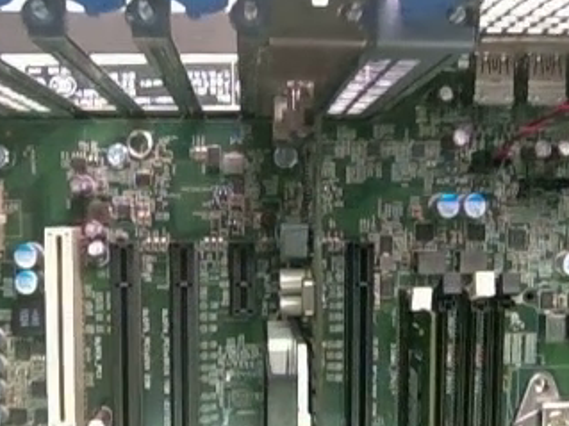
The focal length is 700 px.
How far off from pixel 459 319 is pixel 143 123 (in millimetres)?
131

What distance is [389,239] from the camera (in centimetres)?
25.0

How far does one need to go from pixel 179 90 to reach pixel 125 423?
0.120 metres

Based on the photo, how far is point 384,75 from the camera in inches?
6.79

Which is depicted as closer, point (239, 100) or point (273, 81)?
point (273, 81)

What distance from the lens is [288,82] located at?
183 millimetres

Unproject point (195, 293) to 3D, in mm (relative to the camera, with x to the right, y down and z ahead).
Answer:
(-31, 28, 246)

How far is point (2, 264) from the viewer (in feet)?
0.791

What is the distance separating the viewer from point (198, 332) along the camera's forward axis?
24.6 cm

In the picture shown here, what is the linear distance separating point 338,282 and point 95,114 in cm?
10.2

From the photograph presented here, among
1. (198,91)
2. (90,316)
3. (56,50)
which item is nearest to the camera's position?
(56,50)

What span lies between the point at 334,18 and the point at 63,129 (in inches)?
5.36

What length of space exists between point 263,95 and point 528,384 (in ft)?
0.467

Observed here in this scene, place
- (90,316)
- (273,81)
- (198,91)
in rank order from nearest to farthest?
1. (273,81)
2. (198,91)
3. (90,316)

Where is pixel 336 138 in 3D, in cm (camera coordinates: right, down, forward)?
(1.8, -2.6, 25.0)

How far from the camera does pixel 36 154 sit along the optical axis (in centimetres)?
24.4

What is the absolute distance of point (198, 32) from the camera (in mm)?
145

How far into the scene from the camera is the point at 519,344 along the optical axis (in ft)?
0.827

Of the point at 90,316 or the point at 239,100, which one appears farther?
the point at 90,316

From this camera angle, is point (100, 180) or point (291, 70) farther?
point (100, 180)

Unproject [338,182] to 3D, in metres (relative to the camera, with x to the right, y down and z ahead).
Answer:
(0.019, -0.010, 0.250)

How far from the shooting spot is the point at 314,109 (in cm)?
21.9

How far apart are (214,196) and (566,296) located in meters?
0.131
